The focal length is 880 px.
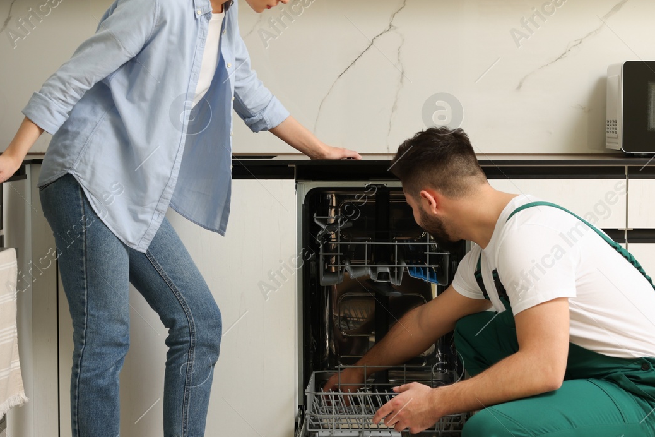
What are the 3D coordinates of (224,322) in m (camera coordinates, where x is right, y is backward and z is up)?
(-0.25, -2.14, -0.25)

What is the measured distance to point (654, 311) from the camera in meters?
1.83

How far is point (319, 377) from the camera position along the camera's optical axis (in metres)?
2.21

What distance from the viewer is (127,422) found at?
7.07ft

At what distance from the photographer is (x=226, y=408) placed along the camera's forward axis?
2148mm

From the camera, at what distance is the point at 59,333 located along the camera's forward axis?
2.16 metres

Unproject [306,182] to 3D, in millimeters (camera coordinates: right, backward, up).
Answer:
(-51, -2131, 86)

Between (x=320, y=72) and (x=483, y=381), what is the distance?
126cm

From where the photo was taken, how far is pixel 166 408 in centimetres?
200

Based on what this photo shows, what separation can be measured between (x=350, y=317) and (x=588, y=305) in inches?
28.1

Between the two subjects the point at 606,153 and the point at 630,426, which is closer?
the point at 630,426

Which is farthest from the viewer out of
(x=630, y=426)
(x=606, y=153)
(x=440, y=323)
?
(x=606, y=153)

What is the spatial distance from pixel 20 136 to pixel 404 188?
0.79 m

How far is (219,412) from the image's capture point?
2.15 m

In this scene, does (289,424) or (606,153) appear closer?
(289,424)

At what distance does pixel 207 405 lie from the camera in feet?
6.62

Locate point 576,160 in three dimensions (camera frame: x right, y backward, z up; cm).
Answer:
(60, -213, 14)

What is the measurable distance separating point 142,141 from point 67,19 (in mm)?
977

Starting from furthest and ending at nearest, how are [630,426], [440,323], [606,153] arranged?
[606,153], [440,323], [630,426]

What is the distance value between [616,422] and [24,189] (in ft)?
4.73

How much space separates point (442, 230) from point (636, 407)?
0.53m

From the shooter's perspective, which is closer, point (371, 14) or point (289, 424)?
point (289, 424)

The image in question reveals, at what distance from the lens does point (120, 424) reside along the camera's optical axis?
2.15 meters
